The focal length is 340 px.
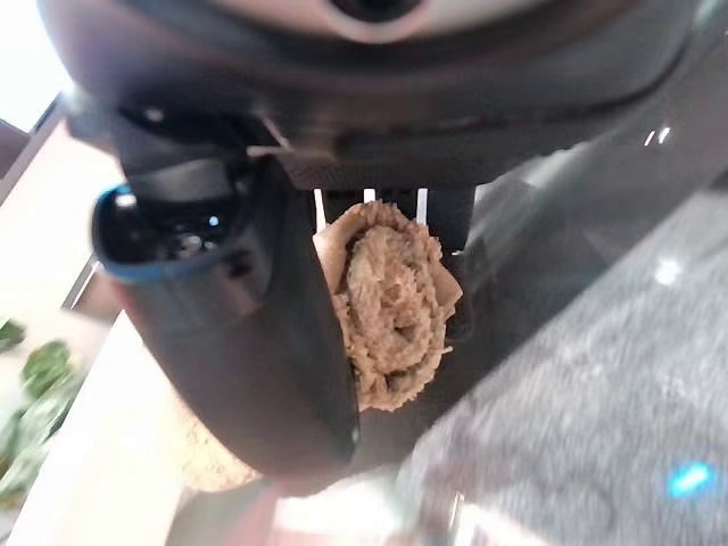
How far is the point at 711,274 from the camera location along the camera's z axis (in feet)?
0.347

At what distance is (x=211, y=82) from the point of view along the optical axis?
4.5cm

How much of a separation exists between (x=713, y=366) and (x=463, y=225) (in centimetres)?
8.3

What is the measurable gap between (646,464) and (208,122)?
5.79 inches

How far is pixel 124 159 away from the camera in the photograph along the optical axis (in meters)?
0.053

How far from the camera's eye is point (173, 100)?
4.8 cm

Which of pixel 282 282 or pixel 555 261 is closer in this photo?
pixel 282 282

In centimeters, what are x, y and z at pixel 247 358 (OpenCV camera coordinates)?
(-2.3, 1.5, 6.6)

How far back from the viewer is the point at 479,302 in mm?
155

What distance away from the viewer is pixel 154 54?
0.138ft

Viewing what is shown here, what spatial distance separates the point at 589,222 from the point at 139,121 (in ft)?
0.496

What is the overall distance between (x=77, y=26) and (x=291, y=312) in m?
0.049

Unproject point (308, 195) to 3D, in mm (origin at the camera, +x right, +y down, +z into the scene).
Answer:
(-13, -21, 81)

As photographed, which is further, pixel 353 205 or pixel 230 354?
pixel 353 205

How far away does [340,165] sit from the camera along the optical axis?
2.47 inches

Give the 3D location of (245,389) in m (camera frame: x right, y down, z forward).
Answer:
(-0.025, 0.022, 0.070)

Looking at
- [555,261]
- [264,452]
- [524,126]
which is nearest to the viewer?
[524,126]

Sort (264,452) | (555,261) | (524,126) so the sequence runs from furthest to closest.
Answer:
(555,261) > (264,452) > (524,126)

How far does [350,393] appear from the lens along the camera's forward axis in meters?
0.090

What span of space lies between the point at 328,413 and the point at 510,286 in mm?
102

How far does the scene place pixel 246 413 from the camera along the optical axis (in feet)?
0.244

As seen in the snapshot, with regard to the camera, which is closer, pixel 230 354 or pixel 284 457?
pixel 230 354

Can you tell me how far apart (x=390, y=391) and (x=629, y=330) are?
0.284 ft
